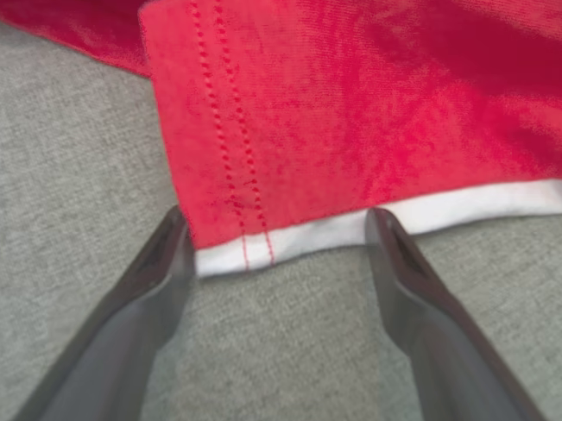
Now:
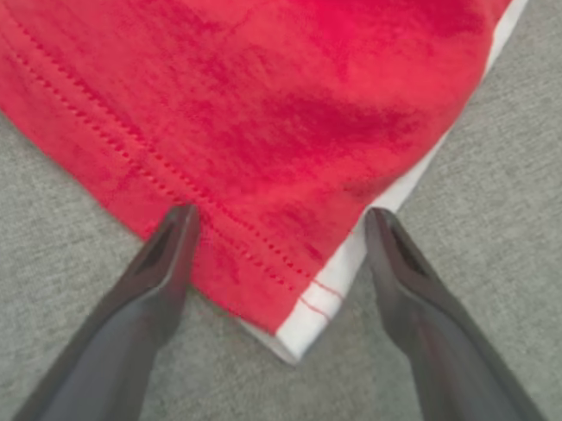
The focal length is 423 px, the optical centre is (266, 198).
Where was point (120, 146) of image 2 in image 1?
hidden
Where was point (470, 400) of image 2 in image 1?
on the gripper
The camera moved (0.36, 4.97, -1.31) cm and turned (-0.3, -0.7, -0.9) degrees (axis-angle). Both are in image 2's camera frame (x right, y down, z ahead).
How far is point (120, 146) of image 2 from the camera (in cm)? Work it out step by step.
Match in image 1: hidden, so can't triangulate
Depth ≈ 10.1 cm
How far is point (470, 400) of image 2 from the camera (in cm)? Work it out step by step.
Match in image 1: it moves with the camera, so can't triangulate
Depth ≈ 6.1 cm
